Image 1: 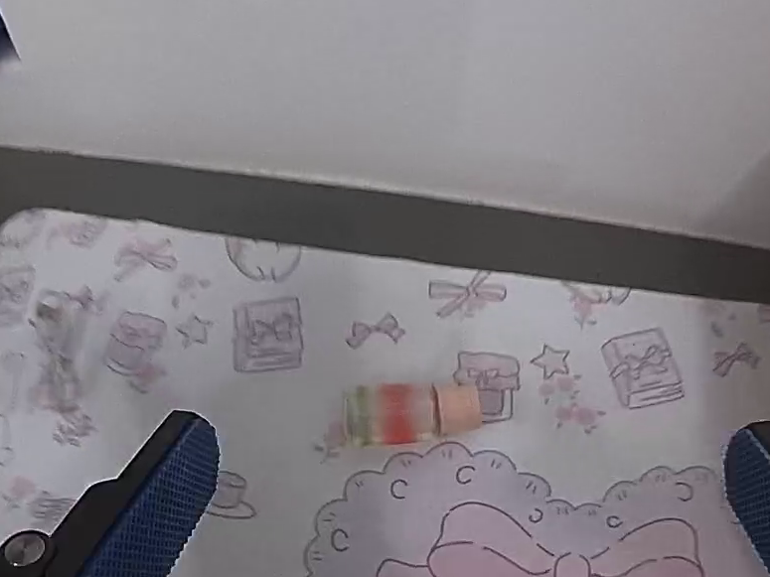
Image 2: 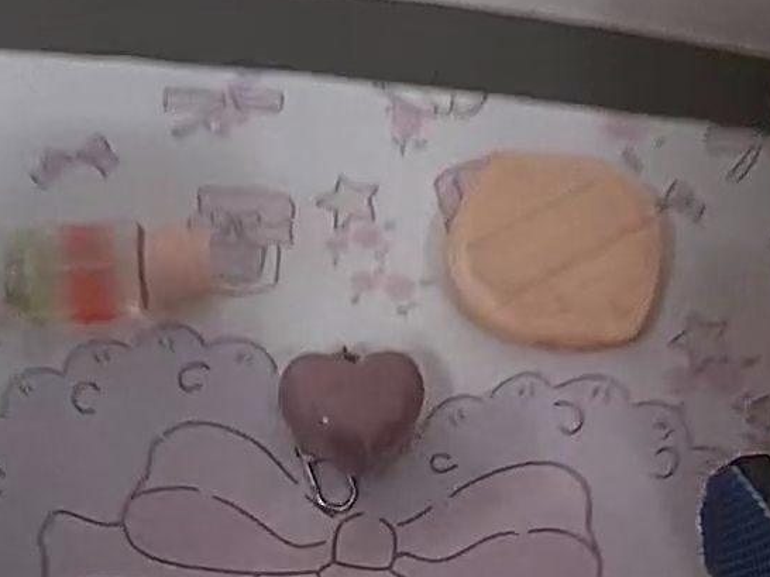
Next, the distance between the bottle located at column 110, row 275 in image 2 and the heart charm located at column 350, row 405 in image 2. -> approx 73 mm
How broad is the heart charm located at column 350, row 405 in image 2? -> Something like 34 mm.
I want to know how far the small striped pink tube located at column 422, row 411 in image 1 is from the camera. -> 259 mm or so.
